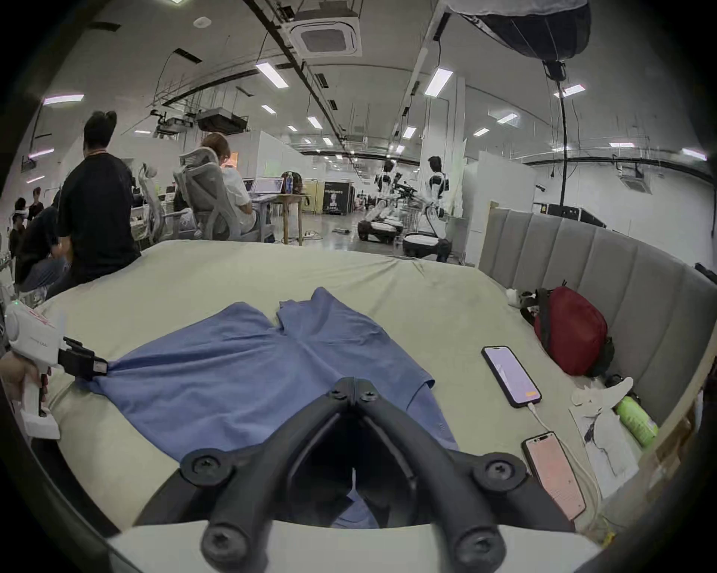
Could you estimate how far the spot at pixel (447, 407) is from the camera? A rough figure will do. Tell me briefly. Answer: 27 centimetres or so.
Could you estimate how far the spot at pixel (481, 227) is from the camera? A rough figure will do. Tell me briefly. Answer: 268 centimetres or so.
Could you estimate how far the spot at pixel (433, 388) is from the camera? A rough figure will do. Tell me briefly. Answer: 30 centimetres or so.
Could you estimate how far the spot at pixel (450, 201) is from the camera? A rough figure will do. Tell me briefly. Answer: 310 centimetres or so.
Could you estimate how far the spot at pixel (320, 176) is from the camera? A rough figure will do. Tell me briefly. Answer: 659 centimetres or so.
